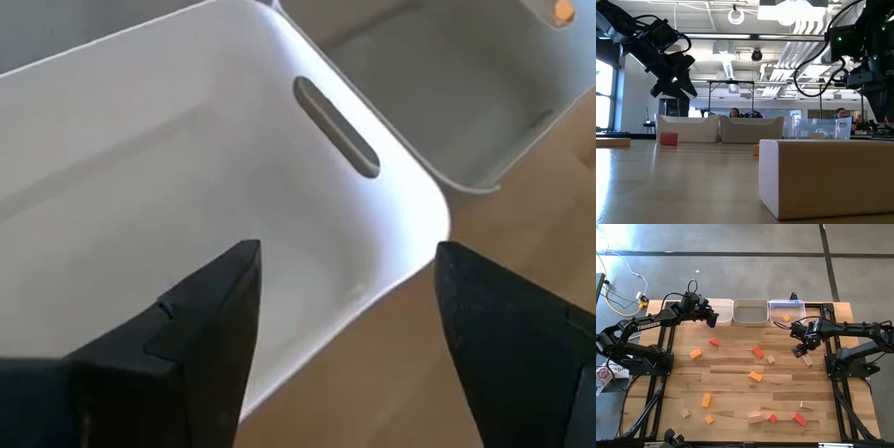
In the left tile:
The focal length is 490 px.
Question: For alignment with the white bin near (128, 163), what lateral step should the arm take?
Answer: Left: 10.1 cm

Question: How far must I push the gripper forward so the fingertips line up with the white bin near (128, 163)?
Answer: 13.2 cm

